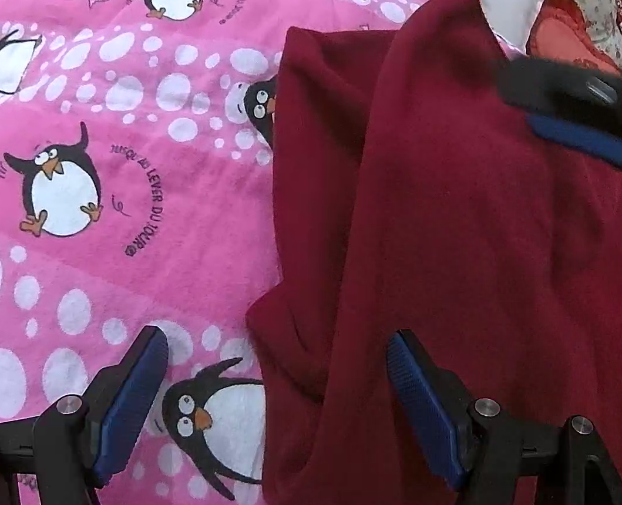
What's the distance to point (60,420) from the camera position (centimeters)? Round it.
6 cm

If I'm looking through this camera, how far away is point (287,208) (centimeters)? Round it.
14 cm

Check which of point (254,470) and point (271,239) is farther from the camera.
Point (271,239)

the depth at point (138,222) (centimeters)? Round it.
13 cm

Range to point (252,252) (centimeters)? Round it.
14 cm

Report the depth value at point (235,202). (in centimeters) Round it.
15 cm

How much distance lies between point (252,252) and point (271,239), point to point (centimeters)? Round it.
1 cm

